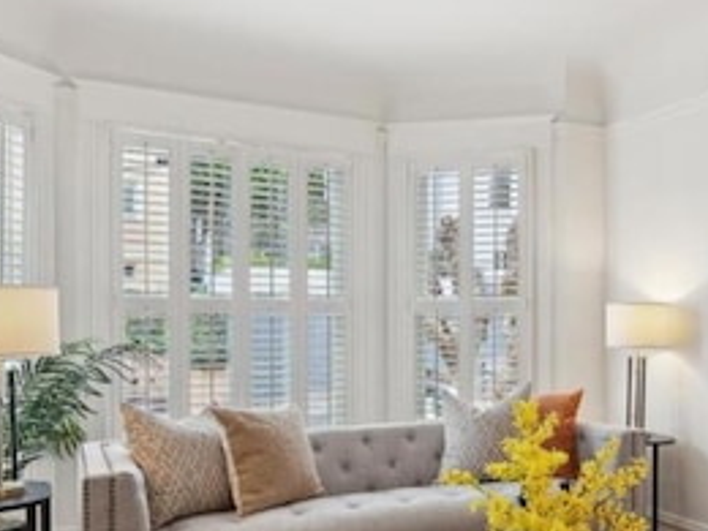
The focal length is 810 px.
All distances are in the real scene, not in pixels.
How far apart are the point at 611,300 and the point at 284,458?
222 cm

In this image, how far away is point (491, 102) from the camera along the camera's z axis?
497 cm

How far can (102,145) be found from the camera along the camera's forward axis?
4693 millimetres

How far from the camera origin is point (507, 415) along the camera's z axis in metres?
3.95

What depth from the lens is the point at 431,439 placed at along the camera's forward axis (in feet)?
13.5

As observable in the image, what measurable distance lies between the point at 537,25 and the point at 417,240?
1508 mm

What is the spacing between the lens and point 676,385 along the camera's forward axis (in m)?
4.10

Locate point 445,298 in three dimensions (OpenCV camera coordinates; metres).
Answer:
(0.58, 0.21, 5.01)

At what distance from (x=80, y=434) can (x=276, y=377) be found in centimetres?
125

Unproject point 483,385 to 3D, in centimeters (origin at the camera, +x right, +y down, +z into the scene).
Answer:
(80, 74, 492)

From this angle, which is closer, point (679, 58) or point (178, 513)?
point (178, 513)

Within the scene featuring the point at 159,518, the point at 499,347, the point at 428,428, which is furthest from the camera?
the point at 499,347

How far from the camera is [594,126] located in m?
4.77

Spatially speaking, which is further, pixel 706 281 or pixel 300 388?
pixel 300 388

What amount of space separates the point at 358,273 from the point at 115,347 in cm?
146

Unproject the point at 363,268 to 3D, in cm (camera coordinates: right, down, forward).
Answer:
(9, 3, 517)

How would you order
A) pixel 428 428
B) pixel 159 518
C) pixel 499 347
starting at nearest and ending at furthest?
1. pixel 159 518
2. pixel 428 428
3. pixel 499 347

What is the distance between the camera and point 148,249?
15.6 ft

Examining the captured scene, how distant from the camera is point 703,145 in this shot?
397 cm

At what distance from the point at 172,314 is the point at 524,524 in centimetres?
305

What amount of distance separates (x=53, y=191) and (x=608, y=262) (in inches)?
118

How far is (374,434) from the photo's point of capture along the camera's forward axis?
4.05m

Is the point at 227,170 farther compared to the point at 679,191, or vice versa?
the point at 227,170
